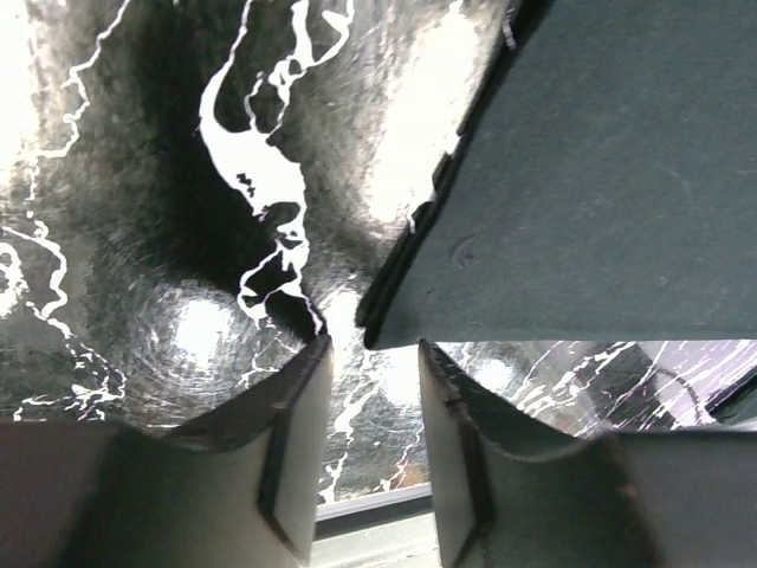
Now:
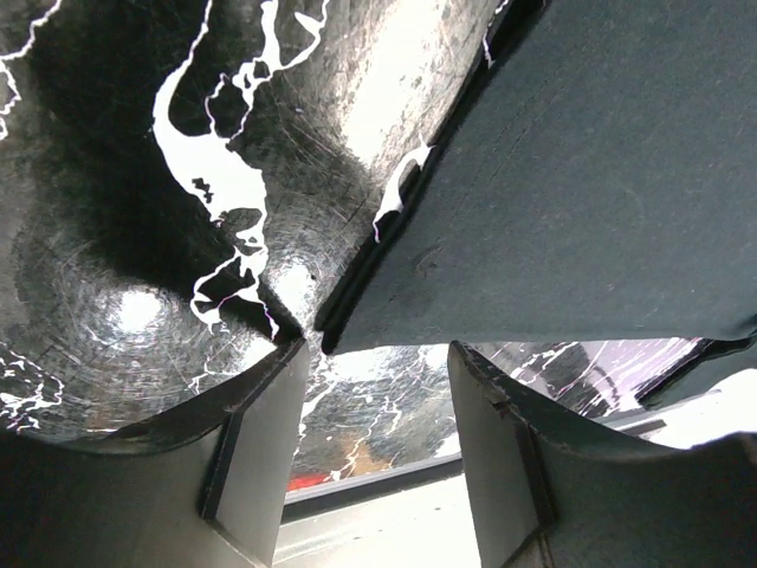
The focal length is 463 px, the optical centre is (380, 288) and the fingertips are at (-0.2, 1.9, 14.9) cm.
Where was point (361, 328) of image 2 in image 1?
[400, 322]
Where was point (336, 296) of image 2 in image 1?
[375, 290]
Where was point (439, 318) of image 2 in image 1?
[480, 313]
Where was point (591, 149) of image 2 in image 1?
[627, 130]
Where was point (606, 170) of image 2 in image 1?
[645, 152]
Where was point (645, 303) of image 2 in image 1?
[705, 299]
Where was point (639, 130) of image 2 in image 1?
[678, 108]
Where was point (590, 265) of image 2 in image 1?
[639, 256]
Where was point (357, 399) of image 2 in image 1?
[403, 401]
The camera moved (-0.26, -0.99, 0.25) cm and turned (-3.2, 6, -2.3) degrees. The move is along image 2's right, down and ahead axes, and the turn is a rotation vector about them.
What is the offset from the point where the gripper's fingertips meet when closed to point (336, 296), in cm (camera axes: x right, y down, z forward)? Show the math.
Same point in image 1: (375, 290)
Lens distortion: small
With the camera's turn undone = (375, 290) rotated by (3.2, -6, 2.3) degrees = (327, 263)
Parallax in y = 263 - 296 = -33 px
Pixels from centre = 263 - 288 = -25 px
Depth = (focal length * move down - pixels from centre * move ahead) / parallax = (463 * (-0.99) - (-25) * 0.25) / (-33) = (-458.37 - (-6.25)) / (-33) = -452.12 / (-33) = 13.7 cm
Right of the camera = (x - centre x) * depth / focal length = (336 - 380) * 13.7 / 463 = -1.3 cm
Down from the camera = (y - centre y) * depth / focal length = (296 - 288) * 13.7 / 463 = 0.2 cm
From the fingertips = (right, down, depth) - fingertips = (-1.3, 0.2, 13.7) - (-0.2, 1.9, 14.9) = (-1.1, -1.7, -1.2) cm
Between the fingers? no
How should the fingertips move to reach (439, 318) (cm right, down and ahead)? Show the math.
Same point in image 1: (480, 313)
Lens distortion: small
With the camera's turn undone = (480, 313) rotated by (3.2, -6, 2.3) degrees = (430, 290)
Parallax in y = 290 - 318 = -28 px
Pixels from centre = 290 - 288 = 2 px
Depth = (focal length * move down - pixels from centre * move ahead) / parallax = (463 * (-0.99) - 2 * 0.25) / (-28) = (-458.37 - 0.5) / (-28) = -458.87 / (-28) = 16.4 cm
Right of the camera = (x - centre x) * depth / focal length = (439 - 380) * 16.4 / 463 = 2.1 cm
Down from the camera = (y - centre y) * depth / focal length = (318 - 288) * 16.4 / 463 = 1.1 cm
From the fingertips = (right, down, depth) - fingertips = (2.1, 1.1, 16.4) - (-0.2, 1.9, 14.9) = (2.3, -0.8, 1.5) cm
Between the fingers? no
